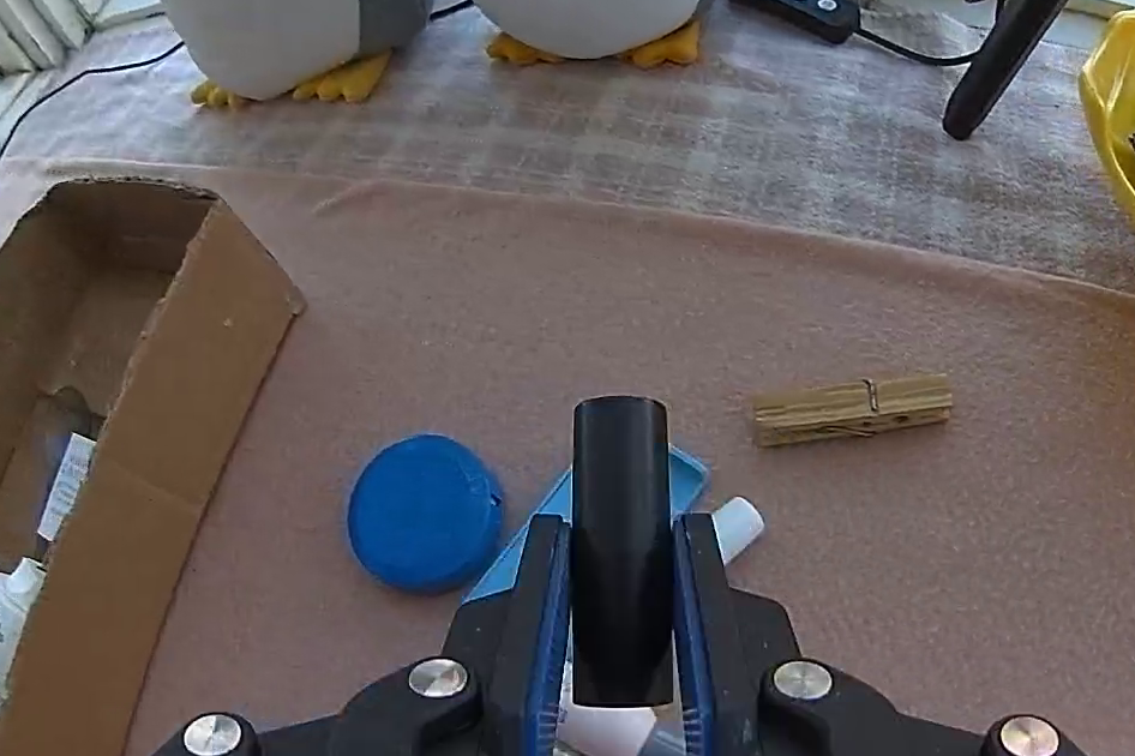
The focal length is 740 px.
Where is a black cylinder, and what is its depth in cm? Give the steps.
Position in the image: (618, 527)
Edges: (621, 396), (621, 706)
Size in the image = 706 - 396 = 310 px
Physical size ≈ 5.1 cm
Distance from the camera = focal length * physical size / size in the image = 740 * 5.1 / 310 = 12.2 cm
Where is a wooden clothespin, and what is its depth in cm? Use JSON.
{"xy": [858, 408], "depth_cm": 20.5}
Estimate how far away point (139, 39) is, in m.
0.50
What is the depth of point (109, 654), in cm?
19.5
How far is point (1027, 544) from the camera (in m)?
0.18
